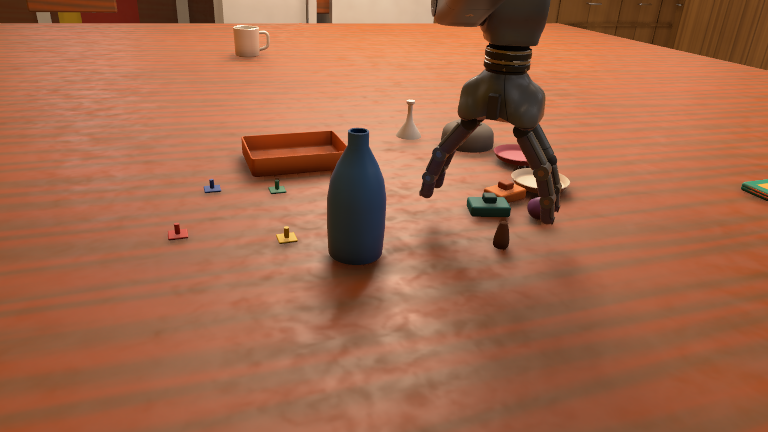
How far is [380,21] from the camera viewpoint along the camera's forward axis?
3.704 meters

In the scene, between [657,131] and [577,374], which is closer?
[577,374]

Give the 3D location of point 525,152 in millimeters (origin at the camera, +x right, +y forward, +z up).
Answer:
(185, 749, 83)

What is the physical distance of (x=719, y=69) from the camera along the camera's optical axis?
216.9 centimetres

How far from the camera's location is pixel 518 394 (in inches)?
21.16

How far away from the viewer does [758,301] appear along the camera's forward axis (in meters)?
0.703

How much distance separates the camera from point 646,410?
526 mm

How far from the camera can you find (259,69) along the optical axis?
1.793 m

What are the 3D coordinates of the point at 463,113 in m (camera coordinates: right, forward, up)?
(0.105, 0.758, 0.135)

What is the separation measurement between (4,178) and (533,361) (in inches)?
34.45

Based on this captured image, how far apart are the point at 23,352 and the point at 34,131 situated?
2.489 feet

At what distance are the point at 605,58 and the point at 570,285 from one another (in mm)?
1833

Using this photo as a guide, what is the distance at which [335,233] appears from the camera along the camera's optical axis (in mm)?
724

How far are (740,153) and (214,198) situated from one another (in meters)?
1.095

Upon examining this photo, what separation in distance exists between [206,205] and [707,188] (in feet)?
2.870

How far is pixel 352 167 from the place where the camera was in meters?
0.692

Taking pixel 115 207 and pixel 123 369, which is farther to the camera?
pixel 115 207

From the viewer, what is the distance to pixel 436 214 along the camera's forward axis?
88.8cm

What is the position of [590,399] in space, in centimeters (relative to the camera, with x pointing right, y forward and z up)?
(19.3, 53.6, -17.1)

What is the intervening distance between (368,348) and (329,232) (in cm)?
19.5

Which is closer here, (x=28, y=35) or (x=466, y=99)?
(x=466, y=99)

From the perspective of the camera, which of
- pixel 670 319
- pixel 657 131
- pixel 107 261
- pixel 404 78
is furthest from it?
pixel 404 78

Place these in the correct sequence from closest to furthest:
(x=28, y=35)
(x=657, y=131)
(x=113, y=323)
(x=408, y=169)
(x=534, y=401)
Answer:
(x=534, y=401)
(x=113, y=323)
(x=408, y=169)
(x=657, y=131)
(x=28, y=35)
